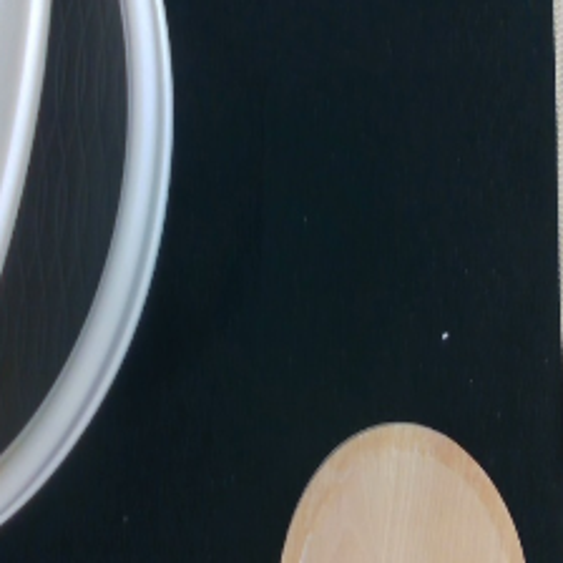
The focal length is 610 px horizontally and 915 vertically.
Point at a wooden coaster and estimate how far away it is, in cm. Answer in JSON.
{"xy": [403, 503], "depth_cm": 30.9}
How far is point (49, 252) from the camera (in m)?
0.31
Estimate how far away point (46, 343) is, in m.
0.31
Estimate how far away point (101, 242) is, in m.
0.31
